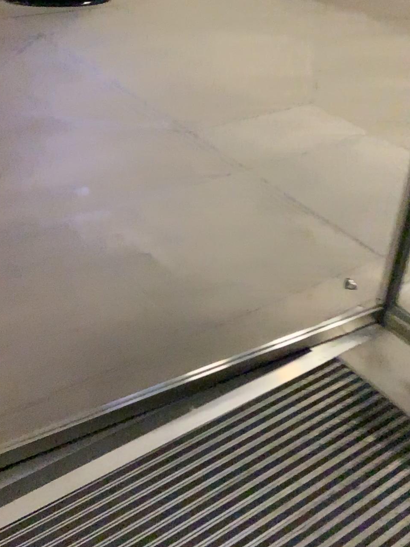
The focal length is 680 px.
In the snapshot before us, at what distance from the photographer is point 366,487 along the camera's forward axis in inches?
66.4

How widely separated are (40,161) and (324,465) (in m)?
1.97

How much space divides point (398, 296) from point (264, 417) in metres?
0.76

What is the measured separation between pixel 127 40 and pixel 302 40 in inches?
49.2

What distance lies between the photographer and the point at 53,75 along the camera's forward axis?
4000 millimetres

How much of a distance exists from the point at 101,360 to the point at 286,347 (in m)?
0.57

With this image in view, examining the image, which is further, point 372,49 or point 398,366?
point 372,49

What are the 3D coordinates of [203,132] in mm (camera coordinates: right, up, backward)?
(-7, 711, -3419)

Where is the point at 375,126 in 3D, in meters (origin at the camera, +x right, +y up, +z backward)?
(0.92, 0.79, -3.60)

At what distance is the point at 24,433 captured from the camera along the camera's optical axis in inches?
69.4

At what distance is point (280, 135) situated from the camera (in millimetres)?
3441

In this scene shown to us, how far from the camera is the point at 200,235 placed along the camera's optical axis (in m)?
2.64

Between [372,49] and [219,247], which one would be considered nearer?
[219,247]

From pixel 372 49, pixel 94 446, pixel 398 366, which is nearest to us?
pixel 94 446

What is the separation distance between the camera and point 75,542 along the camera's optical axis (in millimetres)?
1531

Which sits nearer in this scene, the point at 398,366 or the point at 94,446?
the point at 94,446

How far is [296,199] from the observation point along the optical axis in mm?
2909

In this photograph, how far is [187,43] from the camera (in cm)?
463

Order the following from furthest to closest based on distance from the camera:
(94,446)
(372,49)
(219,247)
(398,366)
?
(372,49) → (219,247) → (398,366) → (94,446)

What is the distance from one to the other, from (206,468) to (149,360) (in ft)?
1.43

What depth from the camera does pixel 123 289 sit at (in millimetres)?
2325

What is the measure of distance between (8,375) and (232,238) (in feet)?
3.44

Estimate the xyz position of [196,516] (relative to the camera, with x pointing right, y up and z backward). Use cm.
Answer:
(-2, -57, -160)
